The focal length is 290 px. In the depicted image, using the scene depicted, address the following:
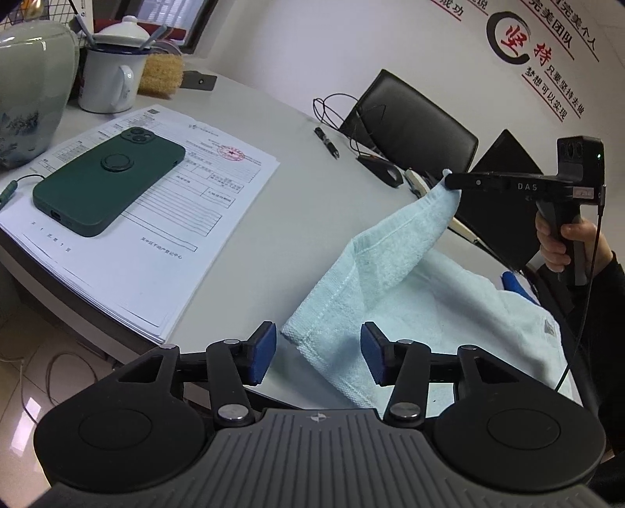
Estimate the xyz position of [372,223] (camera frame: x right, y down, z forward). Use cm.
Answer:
(7.0, -4.6, 39.3)

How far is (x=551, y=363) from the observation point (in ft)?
1.279

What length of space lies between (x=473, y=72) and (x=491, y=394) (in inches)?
79.27

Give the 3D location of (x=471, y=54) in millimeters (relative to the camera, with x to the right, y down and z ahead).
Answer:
(941, -1262, 1322)

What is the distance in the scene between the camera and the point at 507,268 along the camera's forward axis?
2.116 feet

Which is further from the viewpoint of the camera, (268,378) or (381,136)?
(381,136)

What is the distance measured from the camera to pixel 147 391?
6.1cm

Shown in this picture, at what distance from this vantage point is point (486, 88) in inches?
56.41

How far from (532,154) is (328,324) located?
2.248 m

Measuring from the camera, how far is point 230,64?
59.06 inches

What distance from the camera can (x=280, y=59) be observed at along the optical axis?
1479mm

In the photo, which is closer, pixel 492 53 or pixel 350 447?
pixel 350 447

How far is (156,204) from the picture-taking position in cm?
21.4

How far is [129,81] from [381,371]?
14.89 inches

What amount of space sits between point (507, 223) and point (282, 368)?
623mm

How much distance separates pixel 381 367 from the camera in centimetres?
10.5

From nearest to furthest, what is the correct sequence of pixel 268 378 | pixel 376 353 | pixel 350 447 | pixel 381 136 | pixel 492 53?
pixel 350 447 < pixel 376 353 < pixel 268 378 < pixel 381 136 < pixel 492 53

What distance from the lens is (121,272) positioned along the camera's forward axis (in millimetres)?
156

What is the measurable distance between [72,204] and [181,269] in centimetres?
10.2

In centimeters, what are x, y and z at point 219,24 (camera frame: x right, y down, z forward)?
(-56.6, -130.1, 118.2)

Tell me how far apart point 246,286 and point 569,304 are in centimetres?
242.0

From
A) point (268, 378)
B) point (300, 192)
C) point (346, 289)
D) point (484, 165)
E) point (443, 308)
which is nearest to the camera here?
point (268, 378)

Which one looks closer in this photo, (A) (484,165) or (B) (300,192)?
(B) (300,192)
